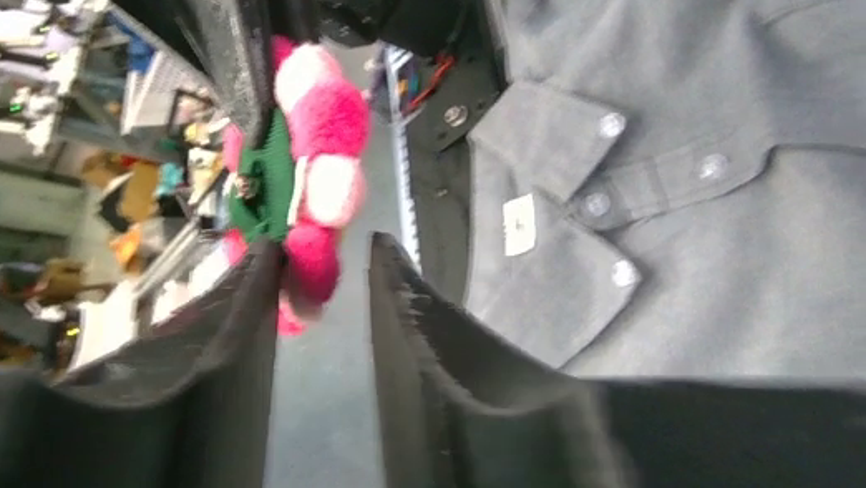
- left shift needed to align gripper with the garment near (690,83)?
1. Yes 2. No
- 2
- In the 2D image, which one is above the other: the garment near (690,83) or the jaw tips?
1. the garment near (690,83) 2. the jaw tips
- 1
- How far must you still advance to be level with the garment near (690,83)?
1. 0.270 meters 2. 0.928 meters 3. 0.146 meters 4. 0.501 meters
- 3
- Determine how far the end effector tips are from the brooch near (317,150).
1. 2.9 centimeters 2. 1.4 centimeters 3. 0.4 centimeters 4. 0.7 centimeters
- 1
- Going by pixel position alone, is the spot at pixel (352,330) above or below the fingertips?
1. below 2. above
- 1
